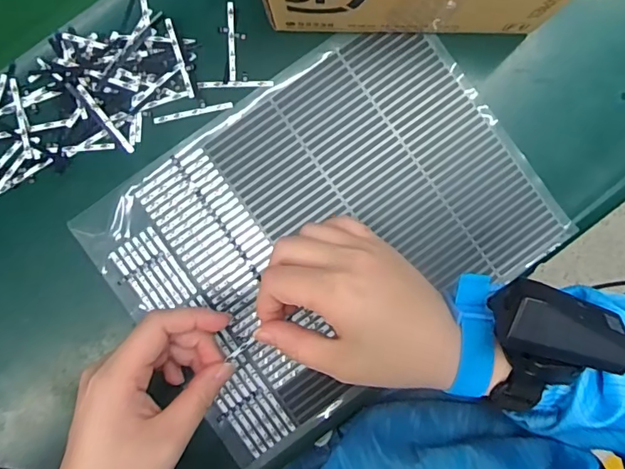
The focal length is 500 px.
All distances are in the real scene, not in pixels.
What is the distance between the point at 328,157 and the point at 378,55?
8.7cm

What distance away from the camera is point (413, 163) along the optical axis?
0.374 m

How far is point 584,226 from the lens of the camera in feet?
1.211

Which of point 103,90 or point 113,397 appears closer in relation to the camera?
point 113,397

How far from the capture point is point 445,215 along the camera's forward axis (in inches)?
14.80

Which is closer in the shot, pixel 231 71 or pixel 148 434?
pixel 148 434

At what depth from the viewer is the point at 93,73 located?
1.217 ft

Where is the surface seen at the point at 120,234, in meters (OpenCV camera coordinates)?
(-0.144, 0.000, 0.382)

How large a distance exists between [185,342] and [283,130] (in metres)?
0.166

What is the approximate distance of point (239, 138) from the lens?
377 millimetres

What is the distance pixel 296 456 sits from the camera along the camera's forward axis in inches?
15.19

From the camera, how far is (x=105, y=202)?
0.386 m

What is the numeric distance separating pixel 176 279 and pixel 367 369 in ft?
0.579

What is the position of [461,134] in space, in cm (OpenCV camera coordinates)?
(11.5, -7.7, 37.2)

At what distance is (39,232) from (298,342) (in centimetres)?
24.0

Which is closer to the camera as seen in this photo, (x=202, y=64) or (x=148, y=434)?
(x=148, y=434)

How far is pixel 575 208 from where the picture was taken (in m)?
0.369

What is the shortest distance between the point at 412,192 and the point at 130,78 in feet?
0.748

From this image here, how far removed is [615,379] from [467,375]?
0.265ft

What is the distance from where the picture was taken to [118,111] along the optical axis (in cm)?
37.4

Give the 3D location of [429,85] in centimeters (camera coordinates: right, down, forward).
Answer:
(8.9, -11.4, 37.0)
